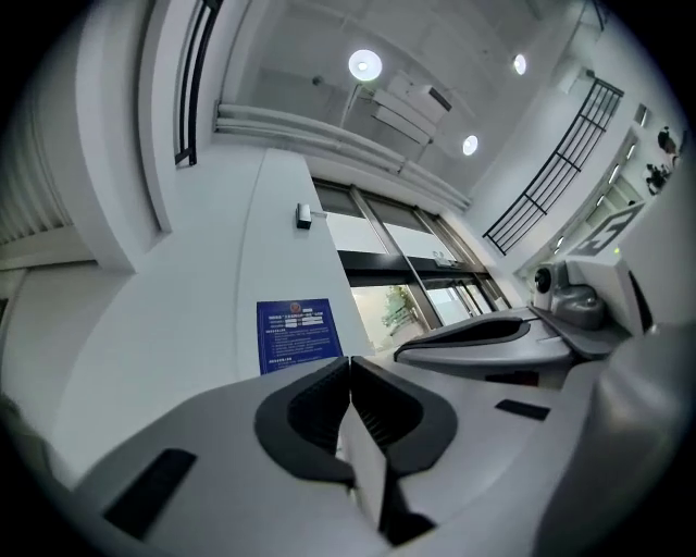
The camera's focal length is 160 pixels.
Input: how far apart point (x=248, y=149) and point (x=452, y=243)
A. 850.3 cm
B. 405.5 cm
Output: B
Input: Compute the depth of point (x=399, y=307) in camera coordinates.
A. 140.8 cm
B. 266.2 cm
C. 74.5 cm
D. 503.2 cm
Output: A
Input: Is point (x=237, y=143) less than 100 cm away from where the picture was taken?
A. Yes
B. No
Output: B
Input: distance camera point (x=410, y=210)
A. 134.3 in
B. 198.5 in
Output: A
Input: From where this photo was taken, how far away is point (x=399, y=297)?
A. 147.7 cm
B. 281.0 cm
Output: A
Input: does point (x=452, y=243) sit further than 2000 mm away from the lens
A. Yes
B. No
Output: A
